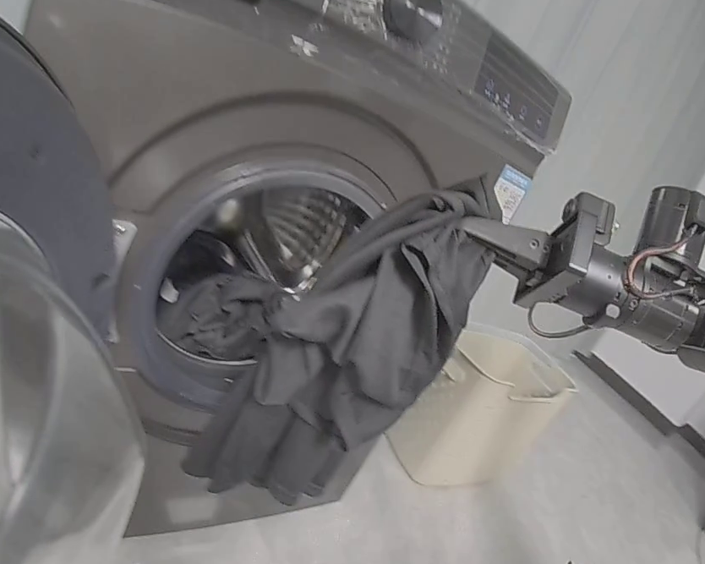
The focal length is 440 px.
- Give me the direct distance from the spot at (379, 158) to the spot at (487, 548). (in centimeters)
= 90.4
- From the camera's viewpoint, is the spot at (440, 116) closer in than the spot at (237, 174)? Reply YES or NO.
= NO
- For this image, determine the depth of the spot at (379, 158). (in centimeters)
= 47.3
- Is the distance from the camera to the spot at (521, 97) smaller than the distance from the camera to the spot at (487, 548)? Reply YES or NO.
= YES
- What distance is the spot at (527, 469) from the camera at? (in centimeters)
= 125.6
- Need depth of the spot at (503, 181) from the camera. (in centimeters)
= 56.0
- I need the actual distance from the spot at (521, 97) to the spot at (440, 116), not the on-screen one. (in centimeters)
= 11.9
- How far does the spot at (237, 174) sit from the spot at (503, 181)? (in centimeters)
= 34.2
